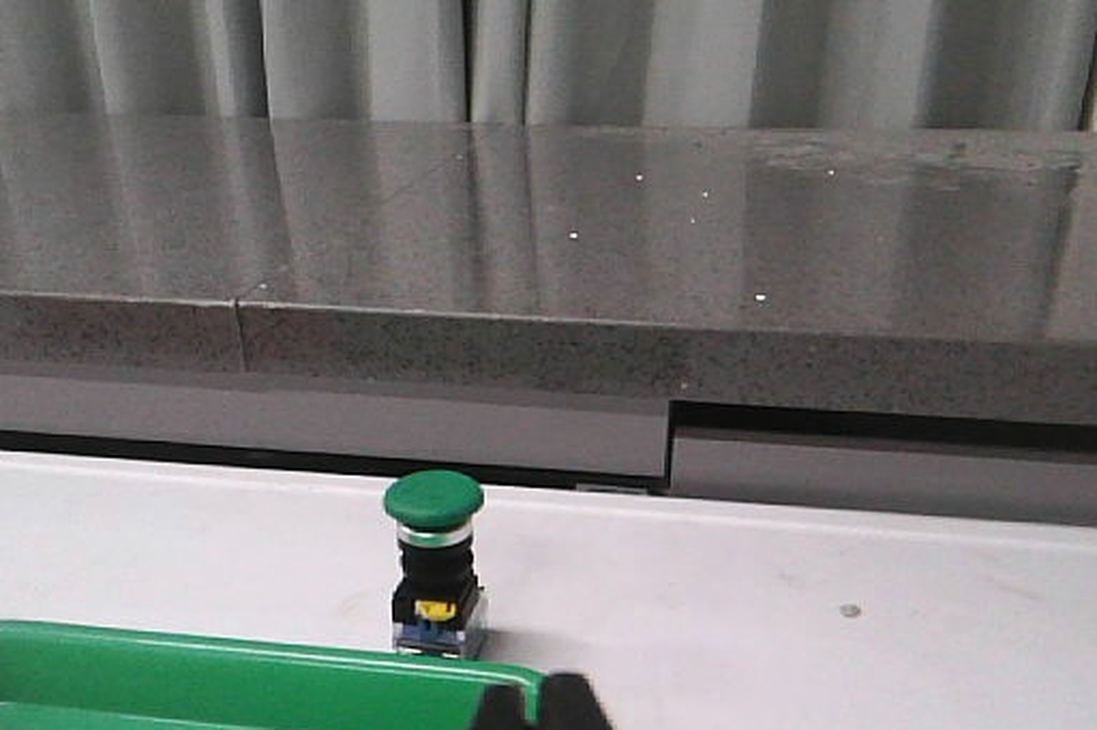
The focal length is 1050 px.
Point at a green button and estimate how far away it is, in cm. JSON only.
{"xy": [433, 502], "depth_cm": 39.2}
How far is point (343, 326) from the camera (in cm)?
53.5
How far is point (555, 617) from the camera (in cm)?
45.9
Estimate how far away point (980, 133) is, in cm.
97.6
